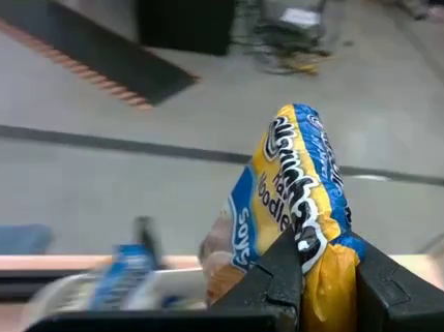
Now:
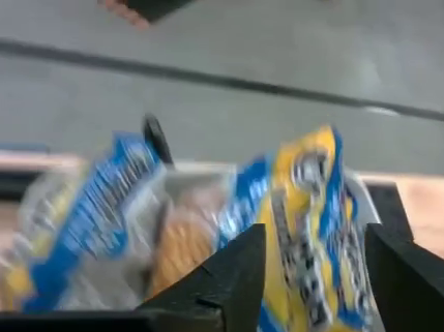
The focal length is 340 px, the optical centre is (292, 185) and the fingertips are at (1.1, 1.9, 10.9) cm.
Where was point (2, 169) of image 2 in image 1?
[12, 273]
